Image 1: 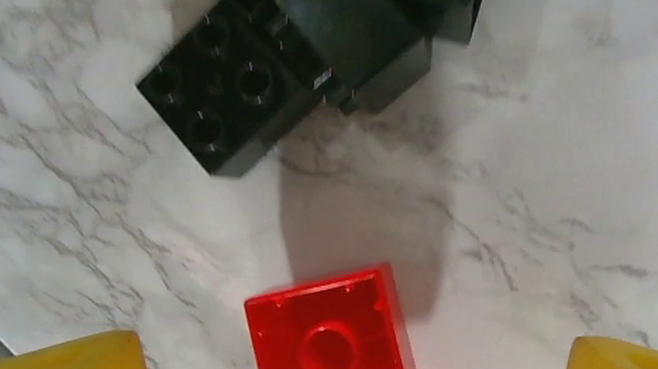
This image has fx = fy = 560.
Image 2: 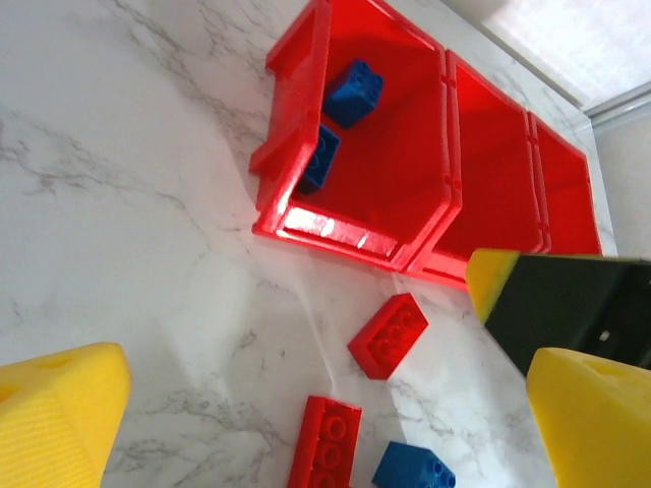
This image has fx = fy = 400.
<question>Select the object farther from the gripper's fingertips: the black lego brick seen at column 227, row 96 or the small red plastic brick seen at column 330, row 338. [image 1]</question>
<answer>The black lego brick</answer>
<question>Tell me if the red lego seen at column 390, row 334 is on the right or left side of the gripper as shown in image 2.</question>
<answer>Right</answer>
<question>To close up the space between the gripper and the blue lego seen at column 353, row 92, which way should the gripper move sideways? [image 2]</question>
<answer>Right</answer>
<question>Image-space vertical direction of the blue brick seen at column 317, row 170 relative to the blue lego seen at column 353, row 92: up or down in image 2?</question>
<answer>Down</answer>
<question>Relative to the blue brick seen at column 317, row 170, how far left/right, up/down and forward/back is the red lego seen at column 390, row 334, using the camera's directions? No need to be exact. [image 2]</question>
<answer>2 inches to the right, then 5 inches down, then 0 inches forward</answer>
